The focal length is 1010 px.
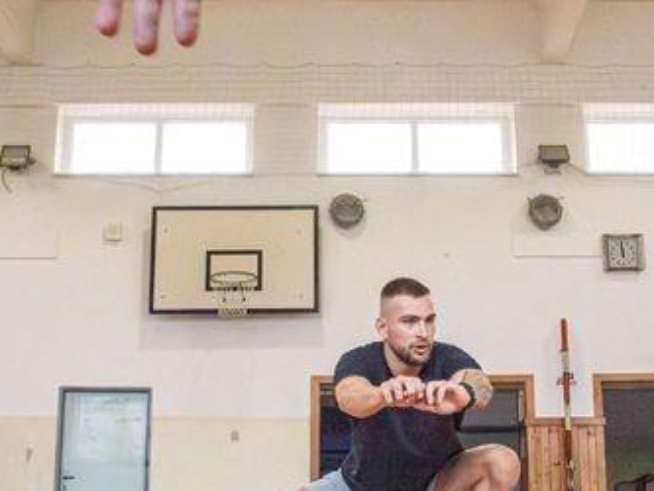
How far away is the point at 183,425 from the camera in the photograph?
9602 millimetres

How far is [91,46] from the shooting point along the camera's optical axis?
35.3ft

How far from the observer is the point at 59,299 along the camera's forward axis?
32.8ft

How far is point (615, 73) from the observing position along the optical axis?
10.3m

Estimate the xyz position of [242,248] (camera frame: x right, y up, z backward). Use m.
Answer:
(-0.79, -0.03, -9.74)

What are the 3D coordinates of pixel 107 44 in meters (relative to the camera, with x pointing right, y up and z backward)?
(-2.21, 2.04, -10.72)

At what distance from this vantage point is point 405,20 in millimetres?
10634

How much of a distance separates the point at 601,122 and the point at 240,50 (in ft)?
12.4

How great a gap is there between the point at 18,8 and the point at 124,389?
3.88 m

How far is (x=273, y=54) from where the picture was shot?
10.6 meters

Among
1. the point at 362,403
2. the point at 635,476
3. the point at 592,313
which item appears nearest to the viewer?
the point at 362,403

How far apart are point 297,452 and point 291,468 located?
154mm

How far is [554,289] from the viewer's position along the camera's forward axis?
962cm

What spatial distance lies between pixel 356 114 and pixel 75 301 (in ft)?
10.8

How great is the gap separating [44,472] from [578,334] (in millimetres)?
5173

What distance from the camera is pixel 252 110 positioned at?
1040cm

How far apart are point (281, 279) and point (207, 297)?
0.72 m

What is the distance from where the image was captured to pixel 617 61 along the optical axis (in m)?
10.3

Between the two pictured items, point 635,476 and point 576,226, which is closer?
point 576,226

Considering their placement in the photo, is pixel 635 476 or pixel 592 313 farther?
pixel 635 476

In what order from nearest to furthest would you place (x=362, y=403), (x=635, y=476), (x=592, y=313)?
(x=362, y=403) < (x=592, y=313) < (x=635, y=476)

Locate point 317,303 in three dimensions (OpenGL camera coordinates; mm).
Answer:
(-87, -554, -9641)
